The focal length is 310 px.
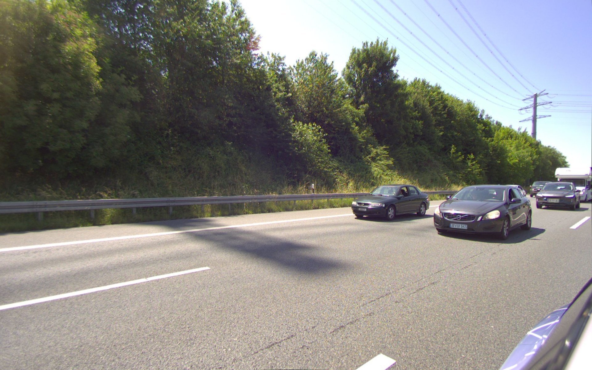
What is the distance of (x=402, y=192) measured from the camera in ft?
44.2

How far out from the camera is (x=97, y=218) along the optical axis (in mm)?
10355

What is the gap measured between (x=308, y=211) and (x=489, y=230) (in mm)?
8308

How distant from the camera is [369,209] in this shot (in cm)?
1192

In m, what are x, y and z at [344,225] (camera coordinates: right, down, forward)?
(1.79, 1.43, 10.45)

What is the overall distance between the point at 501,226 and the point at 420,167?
3357cm

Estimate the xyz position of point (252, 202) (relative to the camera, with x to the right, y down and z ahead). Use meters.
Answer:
(-1.92, 0.98, 14.76)

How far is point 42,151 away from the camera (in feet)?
48.3

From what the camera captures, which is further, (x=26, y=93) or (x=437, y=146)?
(x=437, y=146)

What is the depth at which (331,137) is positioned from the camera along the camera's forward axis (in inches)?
1182

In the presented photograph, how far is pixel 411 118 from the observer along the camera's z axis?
134ft

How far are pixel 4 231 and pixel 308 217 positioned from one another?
376 inches

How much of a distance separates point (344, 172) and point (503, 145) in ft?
138

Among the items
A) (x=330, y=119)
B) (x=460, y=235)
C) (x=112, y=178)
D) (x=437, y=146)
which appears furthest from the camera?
(x=437, y=146)

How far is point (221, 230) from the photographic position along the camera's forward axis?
29.8 ft

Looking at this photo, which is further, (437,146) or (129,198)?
(437,146)

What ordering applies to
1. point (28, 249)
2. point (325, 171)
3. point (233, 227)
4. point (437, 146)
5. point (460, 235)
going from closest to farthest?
point (28, 249) < point (460, 235) < point (233, 227) < point (325, 171) < point (437, 146)

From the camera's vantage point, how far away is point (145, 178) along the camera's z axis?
51.8ft

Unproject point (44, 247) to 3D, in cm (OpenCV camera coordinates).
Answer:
(-537, 138, 665)

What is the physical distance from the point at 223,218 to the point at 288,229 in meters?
3.83

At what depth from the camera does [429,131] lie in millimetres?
43816

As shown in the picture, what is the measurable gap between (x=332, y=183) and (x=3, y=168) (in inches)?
718

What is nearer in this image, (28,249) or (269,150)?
(28,249)
